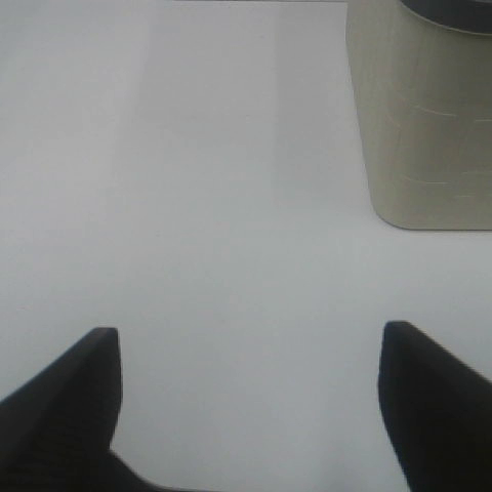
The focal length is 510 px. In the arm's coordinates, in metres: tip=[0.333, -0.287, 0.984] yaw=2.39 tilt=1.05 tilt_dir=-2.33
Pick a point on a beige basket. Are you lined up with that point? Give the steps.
Beige basket: at (461, 122)
Spot straight below the gripper: below the picture
Gap right in the picture ~ 0.142 m
Gap up in the picture ~ 0.208 m
Picture right, in the arm's axes = (cos(yaw), sin(yaw)) = (cos(2.39), sin(2.39)) = (-0.731, 0.683)
Picture up, in the arm's axes = (-sin(yaw), cos(yaw)) = (-0.683, -0.731)
Move = gap right * picture right + gap up * picture up = 0.142 * (-0.731, 0.683) + 0.208 * (-0.683, -0.731) = (-0.246, -0.055) m
New position = tip + move = (0.333, -0.287) + (-0.246, -0.055) = (0.087, -0.342) m
Distance to move = sqrt((-0.246)**2 + (-0.055)**2) = 0.252 m
Lined up (within 0.02 m)? 0.252 >= 0.02, so no
